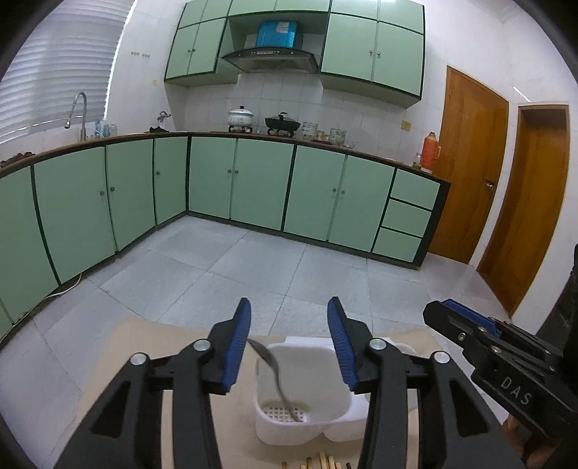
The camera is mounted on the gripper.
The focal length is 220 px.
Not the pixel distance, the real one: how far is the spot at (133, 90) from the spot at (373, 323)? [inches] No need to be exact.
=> 101 in
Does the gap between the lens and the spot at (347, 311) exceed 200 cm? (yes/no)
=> No
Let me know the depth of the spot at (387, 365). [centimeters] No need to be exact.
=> 7 cm
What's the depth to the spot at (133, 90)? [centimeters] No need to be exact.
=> 121 cm
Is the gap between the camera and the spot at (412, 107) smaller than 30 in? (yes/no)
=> No
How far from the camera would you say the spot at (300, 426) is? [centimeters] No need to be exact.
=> 11 cm
